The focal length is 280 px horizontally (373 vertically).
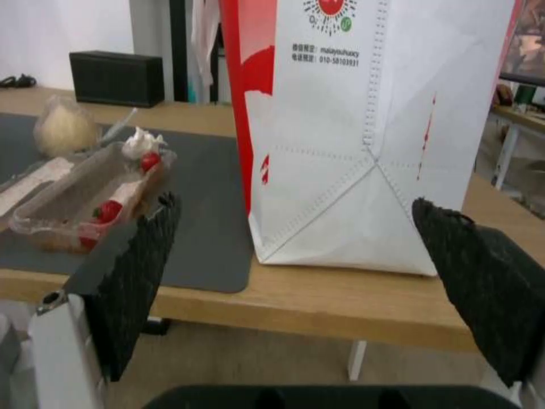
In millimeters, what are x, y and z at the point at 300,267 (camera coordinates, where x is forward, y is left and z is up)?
(299, -29, -51)

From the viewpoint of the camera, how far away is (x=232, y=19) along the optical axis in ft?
0.867

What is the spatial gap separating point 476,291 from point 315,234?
7.60 inches

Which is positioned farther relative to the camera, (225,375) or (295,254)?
(225,375)

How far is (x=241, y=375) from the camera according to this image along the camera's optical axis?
1.110m

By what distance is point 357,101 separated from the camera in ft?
0.798

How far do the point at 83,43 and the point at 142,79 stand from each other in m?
0.266

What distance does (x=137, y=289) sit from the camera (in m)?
0.093

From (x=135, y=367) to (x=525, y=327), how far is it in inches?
50.32

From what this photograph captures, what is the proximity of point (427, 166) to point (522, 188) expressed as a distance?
1546 millimetres

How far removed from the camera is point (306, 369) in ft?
3.811

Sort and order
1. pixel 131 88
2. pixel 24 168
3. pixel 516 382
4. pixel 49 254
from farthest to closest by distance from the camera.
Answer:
pixel 131 88
pixel 24 168
pixel 49 254
pixel 516 382

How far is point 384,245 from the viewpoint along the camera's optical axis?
0.276m

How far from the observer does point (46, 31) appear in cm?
81.7

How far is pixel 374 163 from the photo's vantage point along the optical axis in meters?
0.255

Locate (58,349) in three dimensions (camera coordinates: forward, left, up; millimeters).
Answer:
(61, 48, -24)

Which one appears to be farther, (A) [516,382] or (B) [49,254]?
(B) [49,254]

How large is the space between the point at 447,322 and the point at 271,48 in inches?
9.70

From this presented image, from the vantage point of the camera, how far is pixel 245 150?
286 mm

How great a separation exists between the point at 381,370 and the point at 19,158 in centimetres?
125.1

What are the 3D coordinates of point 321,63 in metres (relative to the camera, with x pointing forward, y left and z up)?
(0.239, -0.041, 0.091)

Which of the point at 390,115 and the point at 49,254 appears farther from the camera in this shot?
the point at 49,254

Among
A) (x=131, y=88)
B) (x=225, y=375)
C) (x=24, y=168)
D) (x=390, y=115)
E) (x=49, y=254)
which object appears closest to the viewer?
(x=390, y=115)
